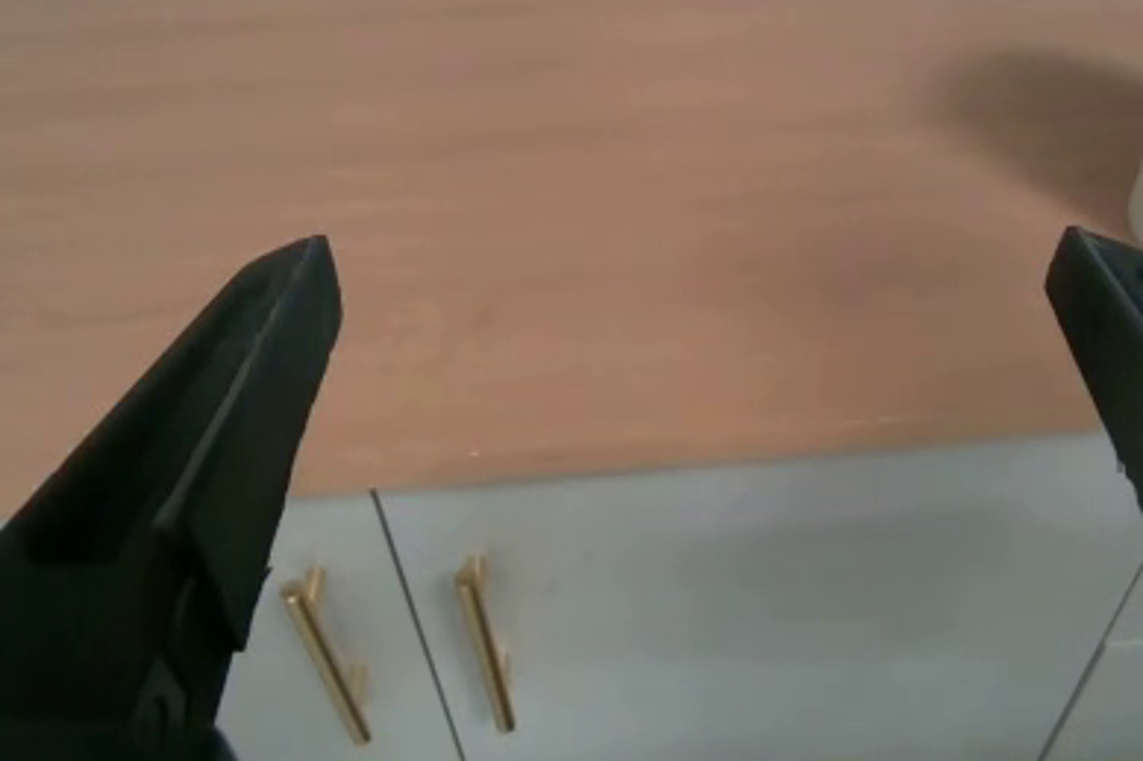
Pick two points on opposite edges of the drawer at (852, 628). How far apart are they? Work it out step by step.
Actual size: about 40.8 cm
Opposite edges: (434, 664), (1114, 607)
Apparent size = sqrt((1114 - 434)^2 + (664 - 607)^2) = 682 px
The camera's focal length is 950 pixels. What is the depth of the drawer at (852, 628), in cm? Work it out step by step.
Distance = focal length * actual size / apparent size = 950 * 40.8 / 682 = 56.8 cm
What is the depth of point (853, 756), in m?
0.699
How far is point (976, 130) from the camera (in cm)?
59.6
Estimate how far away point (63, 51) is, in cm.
71.0
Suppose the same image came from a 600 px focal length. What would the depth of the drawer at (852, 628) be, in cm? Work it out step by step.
Distance = focal length * actual size / apparent size = 600 * 40.8 / 682 = 35.9 cm
